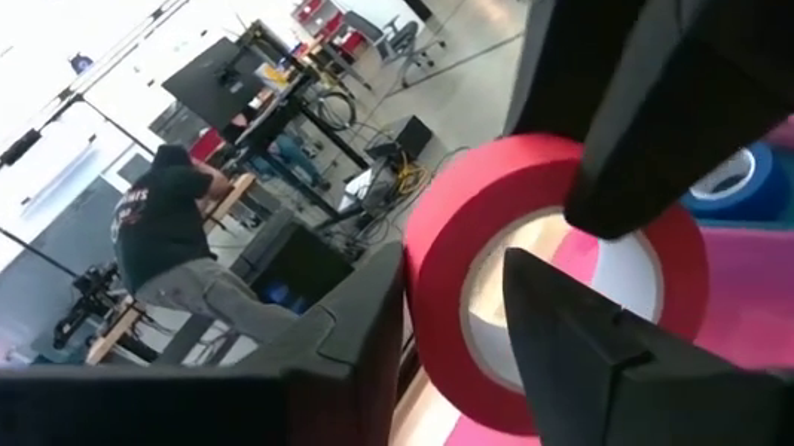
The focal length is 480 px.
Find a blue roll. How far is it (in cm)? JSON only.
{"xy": [742, 192], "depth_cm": 28.8}
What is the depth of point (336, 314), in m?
0.07
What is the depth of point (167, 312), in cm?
278.3
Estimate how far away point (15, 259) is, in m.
3.02
